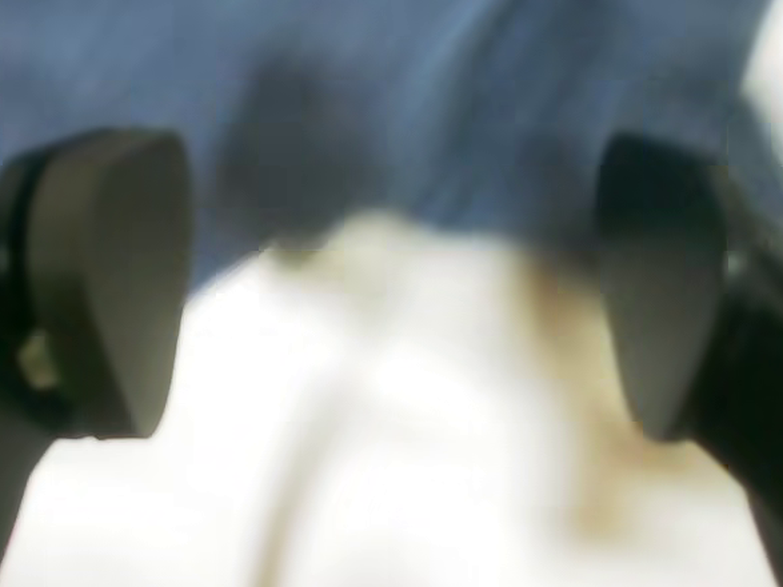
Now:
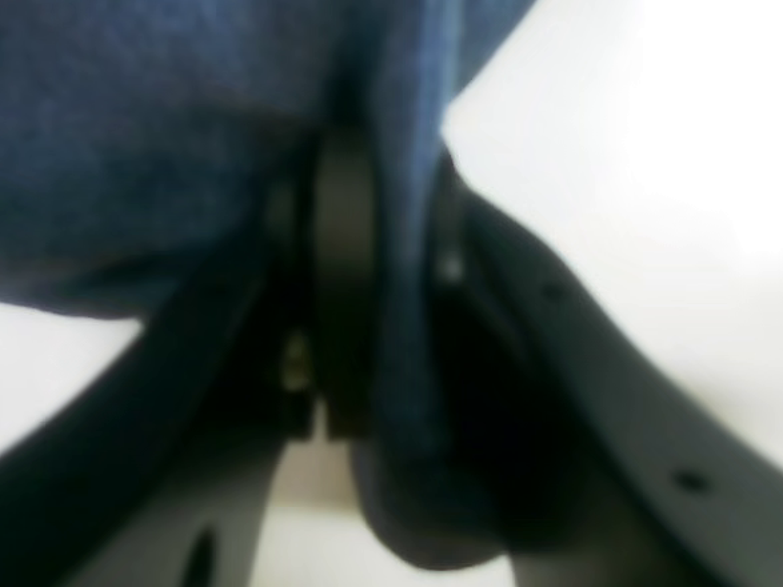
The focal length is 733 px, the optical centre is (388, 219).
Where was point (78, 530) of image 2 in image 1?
on the gripper
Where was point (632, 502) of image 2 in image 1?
on the gripper
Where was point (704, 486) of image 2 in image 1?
on the gripper
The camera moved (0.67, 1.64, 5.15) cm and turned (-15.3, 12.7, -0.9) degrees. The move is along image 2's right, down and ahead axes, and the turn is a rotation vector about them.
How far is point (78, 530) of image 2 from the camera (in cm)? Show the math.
In image 1: it moves with the camera, so can't triangulate
Estimated depth ≈ 5.2 cm
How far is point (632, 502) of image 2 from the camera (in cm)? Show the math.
In image 1: it moves with the camera, so can't triangulate
Estimated depth ≈ 5.6 cm
